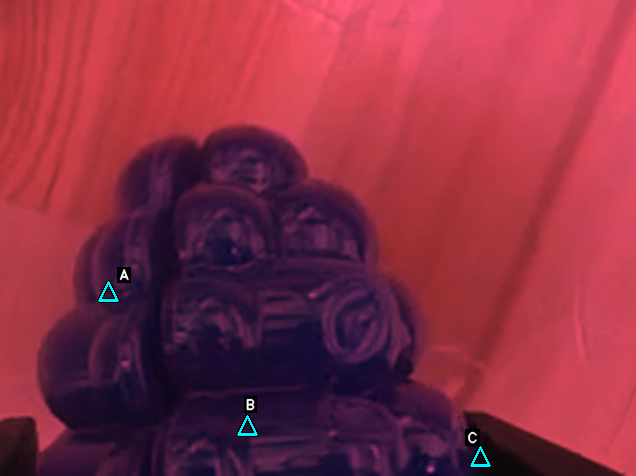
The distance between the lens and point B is 78 mm.
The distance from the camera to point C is 99 mm.
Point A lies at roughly 91 mm from the camera.
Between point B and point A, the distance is 24 mm.
